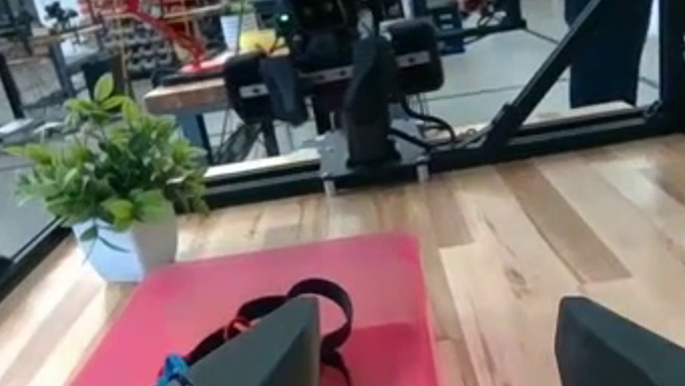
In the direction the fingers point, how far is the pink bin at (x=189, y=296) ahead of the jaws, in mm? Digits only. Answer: 318
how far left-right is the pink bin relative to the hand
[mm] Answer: 155 to the left
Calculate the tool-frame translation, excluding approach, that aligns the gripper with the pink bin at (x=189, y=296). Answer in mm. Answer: 155 to the left / 154 down
